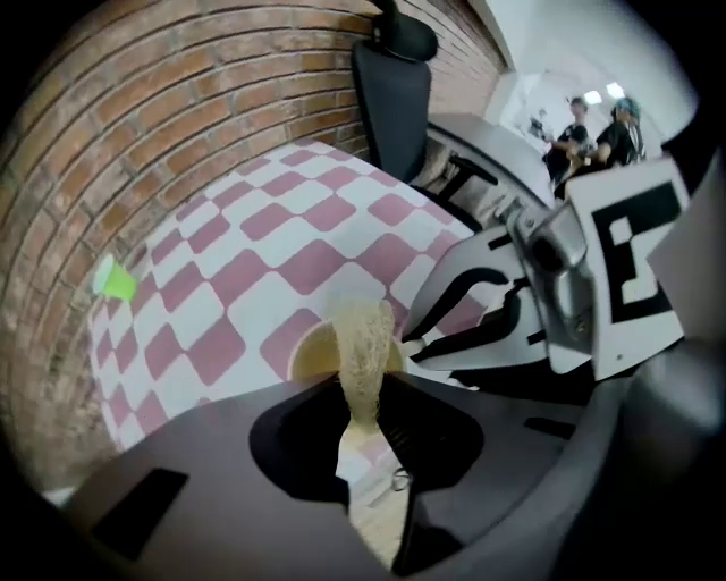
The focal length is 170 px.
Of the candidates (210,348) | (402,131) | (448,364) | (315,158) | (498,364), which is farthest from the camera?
(402,131)

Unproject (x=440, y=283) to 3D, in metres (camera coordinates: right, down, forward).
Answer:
(0.058, -0.004, 0.120)

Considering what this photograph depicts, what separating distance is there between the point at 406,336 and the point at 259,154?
1.762 ft

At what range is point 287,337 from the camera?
0.660ft

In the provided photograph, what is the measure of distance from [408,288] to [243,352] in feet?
0.793

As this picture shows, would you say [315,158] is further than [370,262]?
Yes

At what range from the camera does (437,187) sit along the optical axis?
1280 millimetres

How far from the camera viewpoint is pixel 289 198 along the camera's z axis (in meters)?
0.291

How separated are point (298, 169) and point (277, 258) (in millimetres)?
243

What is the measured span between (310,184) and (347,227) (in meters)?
0.143

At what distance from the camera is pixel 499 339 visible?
95 mm

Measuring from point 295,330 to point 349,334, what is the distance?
0.138m

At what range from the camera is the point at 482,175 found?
61.4 centimetres

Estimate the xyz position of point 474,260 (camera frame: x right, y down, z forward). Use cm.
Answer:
(7.6, -2.0, 10.4)

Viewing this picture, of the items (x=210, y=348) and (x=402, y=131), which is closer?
(x=210, y=348)

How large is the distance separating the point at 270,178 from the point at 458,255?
40.2 cm

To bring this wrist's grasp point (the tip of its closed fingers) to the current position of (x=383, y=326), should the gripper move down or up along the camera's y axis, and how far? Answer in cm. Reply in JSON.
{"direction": "up", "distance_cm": 3.2}

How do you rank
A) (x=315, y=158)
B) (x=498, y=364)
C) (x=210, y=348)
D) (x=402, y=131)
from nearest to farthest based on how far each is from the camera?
1. (x=498, y=364)
2. (x=210, y=348)
3. (x=315, y=158)
4. (x=402, y=131)

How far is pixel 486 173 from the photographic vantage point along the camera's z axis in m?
0.619

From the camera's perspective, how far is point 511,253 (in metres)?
0.088

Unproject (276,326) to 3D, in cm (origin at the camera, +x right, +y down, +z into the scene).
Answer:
(-11.1, 4.8, 20.5)

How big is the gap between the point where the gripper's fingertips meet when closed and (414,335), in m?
0.049

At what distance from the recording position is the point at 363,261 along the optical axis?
254mm

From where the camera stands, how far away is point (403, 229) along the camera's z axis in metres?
0.287

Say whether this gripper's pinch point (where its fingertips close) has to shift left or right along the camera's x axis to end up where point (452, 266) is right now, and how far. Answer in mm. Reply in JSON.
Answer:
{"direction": "right", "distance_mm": 56}

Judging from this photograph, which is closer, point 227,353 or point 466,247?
point 466,247

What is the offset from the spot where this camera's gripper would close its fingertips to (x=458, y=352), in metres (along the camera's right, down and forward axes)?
(0.062, -0.007, 0.001)
